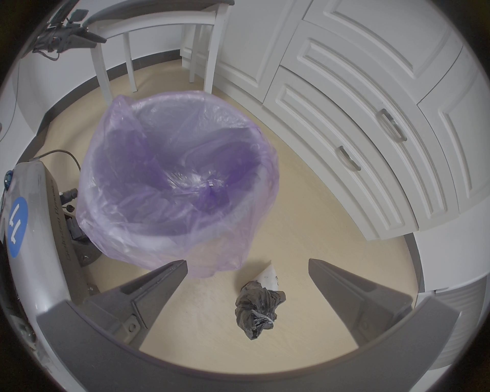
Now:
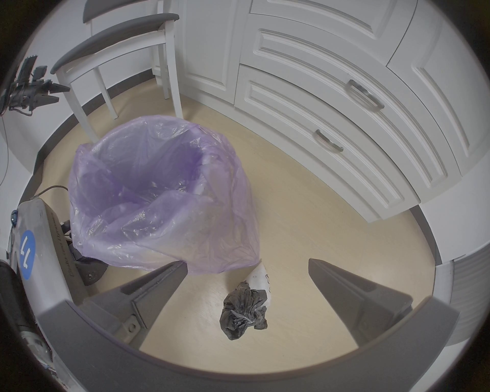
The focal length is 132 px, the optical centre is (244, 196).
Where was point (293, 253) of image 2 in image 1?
[299, 259]
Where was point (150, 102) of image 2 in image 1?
[173, 82]
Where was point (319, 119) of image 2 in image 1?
[345, 136]
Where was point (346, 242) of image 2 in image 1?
[346, 256]
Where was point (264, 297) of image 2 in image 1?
[284, 298]
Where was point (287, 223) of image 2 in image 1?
[298, 229]
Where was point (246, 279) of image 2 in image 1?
[257, 278]
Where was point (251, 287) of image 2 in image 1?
[265, 287]
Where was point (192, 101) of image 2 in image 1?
[217, 90]
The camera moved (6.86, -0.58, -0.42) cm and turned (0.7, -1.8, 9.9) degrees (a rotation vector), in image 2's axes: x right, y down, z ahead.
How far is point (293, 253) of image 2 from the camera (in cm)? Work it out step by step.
Match in image 1: (299, 259)
Lens distortion: too large to triangulate
Depth: about 36.6 cm
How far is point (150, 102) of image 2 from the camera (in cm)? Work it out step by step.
Match in image 1: (173, 82)
Lens distortion: too large to triangulate
Depth: about 57.5 cm
